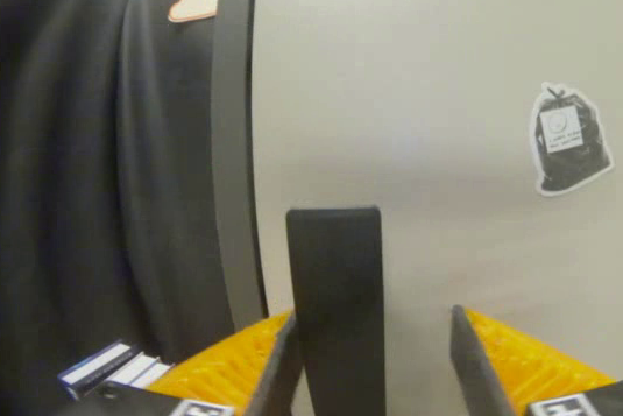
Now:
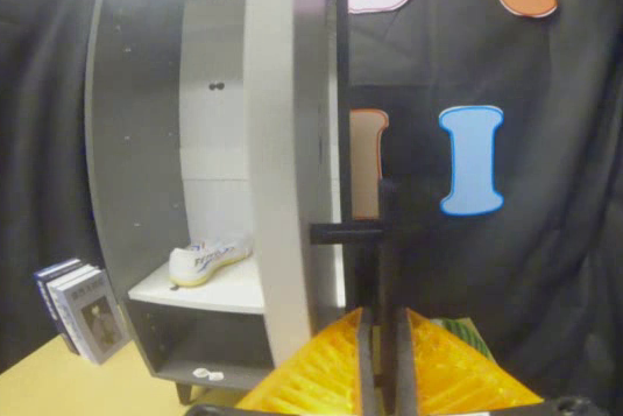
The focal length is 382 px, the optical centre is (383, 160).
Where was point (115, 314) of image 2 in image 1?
hidden
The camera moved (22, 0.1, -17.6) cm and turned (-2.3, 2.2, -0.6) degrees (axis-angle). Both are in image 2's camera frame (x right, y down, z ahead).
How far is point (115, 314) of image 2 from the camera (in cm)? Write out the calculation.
In image 1: hidden, so can't triangulate
Depth by eye ~ 62.2 cm
